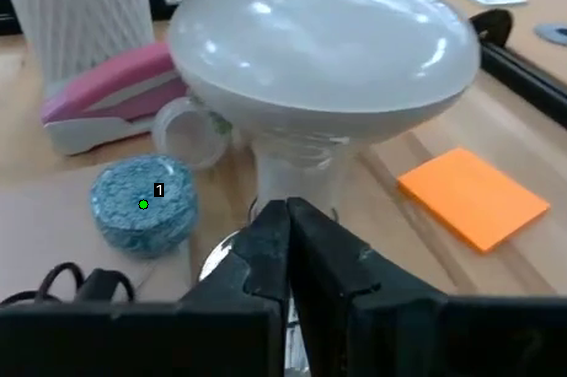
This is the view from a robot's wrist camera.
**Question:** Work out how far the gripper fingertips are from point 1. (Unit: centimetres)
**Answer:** Roughly 14.0 cm.

